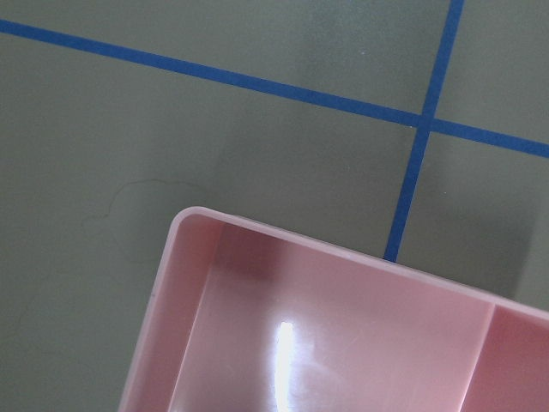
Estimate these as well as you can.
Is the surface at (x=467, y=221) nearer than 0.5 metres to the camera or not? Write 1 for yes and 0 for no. 1
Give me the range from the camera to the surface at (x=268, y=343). 0.319 metres, roughly.
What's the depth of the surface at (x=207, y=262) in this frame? Estimated at 0.306 metres.
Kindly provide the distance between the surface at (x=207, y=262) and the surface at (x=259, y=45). Best guess: 0.174 metres.
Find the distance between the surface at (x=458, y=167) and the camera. It's 0.306 metres away.
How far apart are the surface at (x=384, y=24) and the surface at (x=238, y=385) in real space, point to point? My estimate is 0.308 metres.
